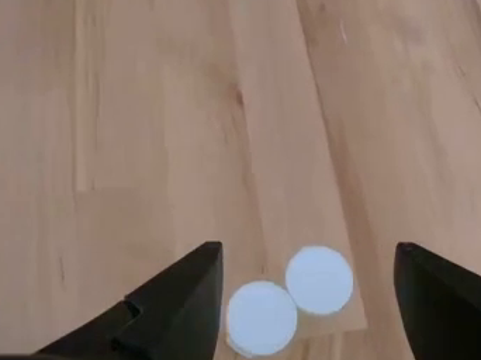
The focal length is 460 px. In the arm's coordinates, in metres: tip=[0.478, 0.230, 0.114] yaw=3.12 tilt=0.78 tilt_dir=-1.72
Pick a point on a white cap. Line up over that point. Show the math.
White cap: pixel (319, 272)
Where the gripper would land: (276, 301)
Offset right in the picture ≈ 0.017 m
Offset up in the picture ≈ 0.011 m
Picture right, in the arm's axes = (cos(yaw), sin(yaw)) = (cos(3.12), sin(3.12)) = (-1.000, 0.022)
Picture up, in the arm's axes = (-sin(yaw), cos(yaw)) = (-0.022, -1.000)
Move = offset right × picture right + offset up × picture up = 0.017 × (-1.000, 0.022) + 0.011 × (-0.022, -1.000) = (-0.017, -0.011) m
Target = tip + move = (0.478, 0.230) + (-0.017, -0.011) = (0.461, 0.219) m
Length of the move = √((-0.017)² + (-0.011)²) = 0.02025 m
Lined up to begin with (within 0.02 m)? 0.02025 ≥ 0.02, so no
